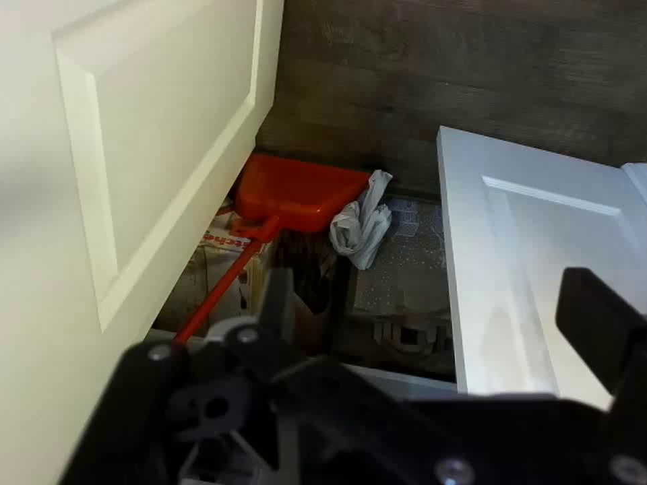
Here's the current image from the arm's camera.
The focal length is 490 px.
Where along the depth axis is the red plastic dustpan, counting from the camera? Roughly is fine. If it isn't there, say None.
111 cm
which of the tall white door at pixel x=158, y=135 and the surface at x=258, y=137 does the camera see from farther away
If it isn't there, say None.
the surface at x=258, y=137
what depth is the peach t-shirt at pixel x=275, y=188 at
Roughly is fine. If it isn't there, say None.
None
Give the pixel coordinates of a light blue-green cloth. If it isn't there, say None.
None
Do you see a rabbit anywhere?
nope
